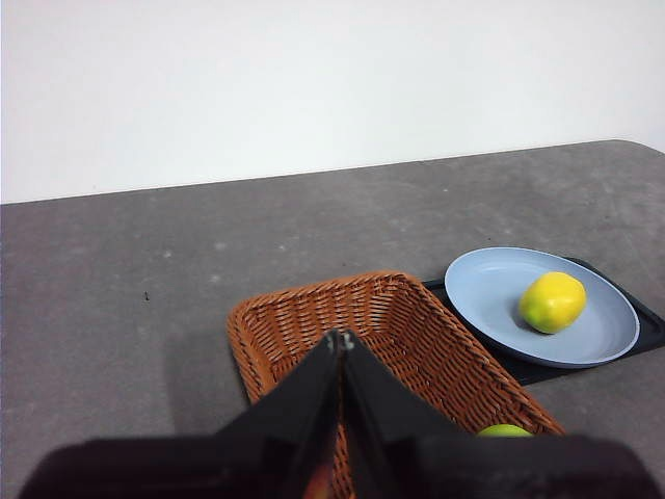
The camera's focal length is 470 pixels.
- If the lemon near (551, 301) were pushed sideways toward the image's middle, would it go right or left?
a) left
b) right
- a)
- Would pulling the lemon near (551, 301) to the left bring it closer to the centre of the photo?
a) no
b) yes
- b)
- From the viewpoint of someone looking back toward the camera, is the plate near (488, 292) on their right or left?
a) right
b) left
- b)
